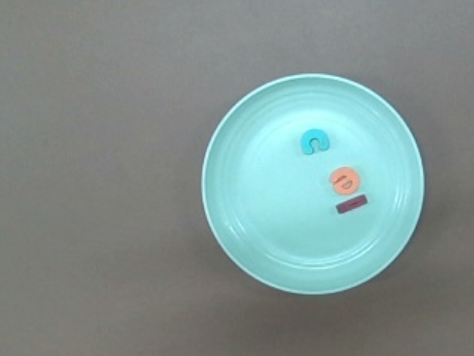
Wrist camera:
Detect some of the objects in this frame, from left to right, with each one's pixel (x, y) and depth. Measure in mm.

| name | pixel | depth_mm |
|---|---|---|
| turquoise plate | [314, 184] | 536 |
| orange letter | [345, 181] | 531 |

